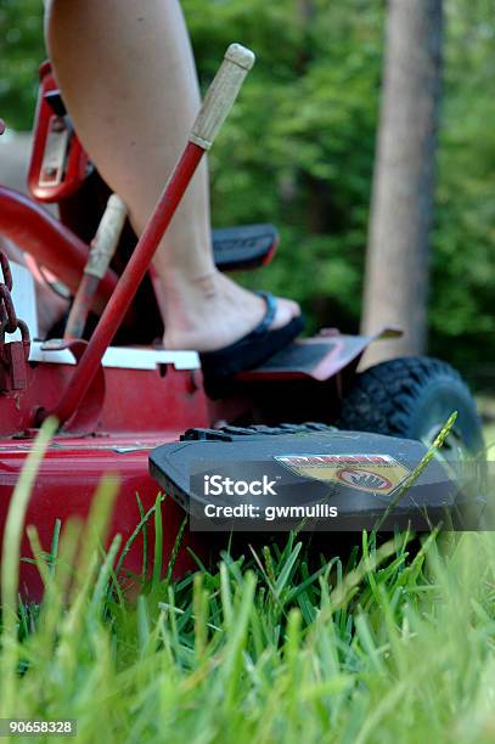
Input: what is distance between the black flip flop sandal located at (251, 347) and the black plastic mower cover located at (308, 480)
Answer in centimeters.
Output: around 73.9 cm
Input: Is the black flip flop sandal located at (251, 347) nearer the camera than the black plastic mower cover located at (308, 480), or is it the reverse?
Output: the black plastic mower cover
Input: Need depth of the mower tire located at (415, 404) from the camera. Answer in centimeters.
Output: around 278.5 cm
